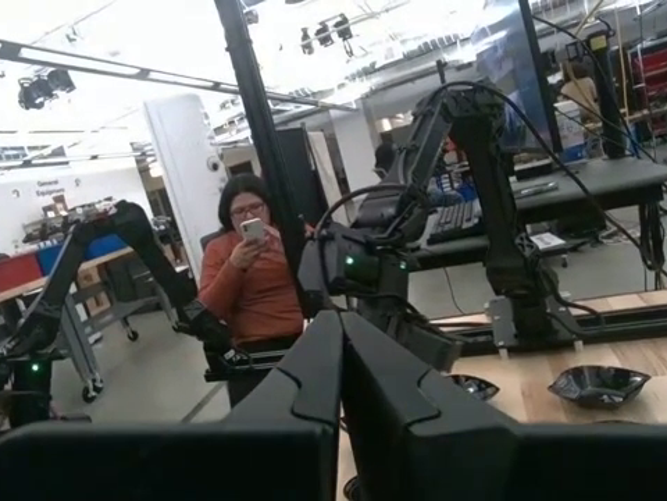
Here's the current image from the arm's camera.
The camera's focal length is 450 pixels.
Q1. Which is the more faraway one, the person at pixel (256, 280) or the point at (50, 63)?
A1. The point at (50, 63), it's more distant.

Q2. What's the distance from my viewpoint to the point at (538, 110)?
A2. That's 4 ft.

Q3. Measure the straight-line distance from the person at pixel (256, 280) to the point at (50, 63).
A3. About 11 ft apart.

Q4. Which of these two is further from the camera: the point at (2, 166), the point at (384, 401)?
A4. The point at (2, 166) is deeper.

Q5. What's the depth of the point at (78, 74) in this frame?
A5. It's roughly 13 ft from the lens.

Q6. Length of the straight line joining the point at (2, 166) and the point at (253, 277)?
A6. Around 12 ft.

